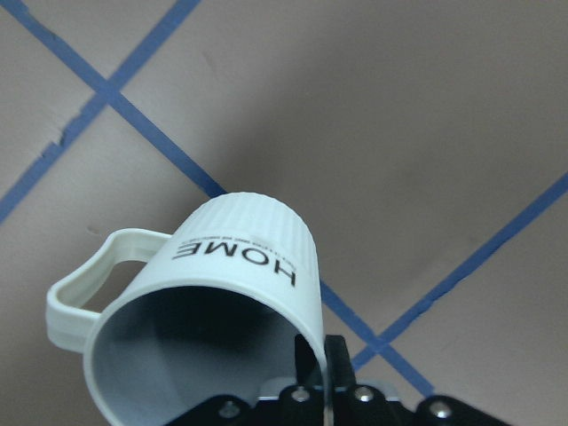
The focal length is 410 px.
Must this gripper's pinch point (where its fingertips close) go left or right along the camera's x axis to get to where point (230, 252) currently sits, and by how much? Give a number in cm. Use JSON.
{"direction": "left", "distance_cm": 3.2}

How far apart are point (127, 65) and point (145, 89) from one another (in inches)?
0.66

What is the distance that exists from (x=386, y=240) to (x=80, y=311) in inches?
7.23

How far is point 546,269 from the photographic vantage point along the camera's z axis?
10.66 inches

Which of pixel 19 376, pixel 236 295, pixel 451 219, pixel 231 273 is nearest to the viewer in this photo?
pixel 231 273

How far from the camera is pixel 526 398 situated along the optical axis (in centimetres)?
29.1

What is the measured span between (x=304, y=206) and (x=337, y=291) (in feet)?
0.20

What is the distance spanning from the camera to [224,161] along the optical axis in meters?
0.26

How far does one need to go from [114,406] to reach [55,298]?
45mm

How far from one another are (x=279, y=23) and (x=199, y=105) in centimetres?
6.7

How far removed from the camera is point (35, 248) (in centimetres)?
26.6

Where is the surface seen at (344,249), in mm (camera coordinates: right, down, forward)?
(38, 23, 267)

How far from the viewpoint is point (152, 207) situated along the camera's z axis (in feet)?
0.86

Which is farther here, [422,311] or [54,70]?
[422,311]

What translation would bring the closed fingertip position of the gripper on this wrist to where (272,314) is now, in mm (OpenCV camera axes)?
(-20, -3, 65)

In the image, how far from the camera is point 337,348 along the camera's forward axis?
0.477 ft

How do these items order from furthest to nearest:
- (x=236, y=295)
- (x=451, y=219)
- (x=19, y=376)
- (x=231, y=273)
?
1. (x=19, y=376)
2. (x=451, y=219)
3. (x=236, y=295)
4. (x=231, y=273)

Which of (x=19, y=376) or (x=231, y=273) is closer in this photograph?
(x=231, y=273)

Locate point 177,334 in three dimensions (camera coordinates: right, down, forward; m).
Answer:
(-0.052, 0.057, 0.195)

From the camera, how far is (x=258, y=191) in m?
0.26

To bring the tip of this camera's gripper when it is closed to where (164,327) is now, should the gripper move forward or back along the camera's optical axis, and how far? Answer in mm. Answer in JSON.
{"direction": "forward", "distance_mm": 31}

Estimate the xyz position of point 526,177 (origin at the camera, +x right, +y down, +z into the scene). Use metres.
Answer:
(0.151, -0.024, 0.258)

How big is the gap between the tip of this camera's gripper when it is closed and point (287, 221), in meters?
0.07

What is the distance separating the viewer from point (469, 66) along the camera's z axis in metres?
0.24

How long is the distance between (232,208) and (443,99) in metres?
0.15

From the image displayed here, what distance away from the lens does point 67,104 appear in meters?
0.25
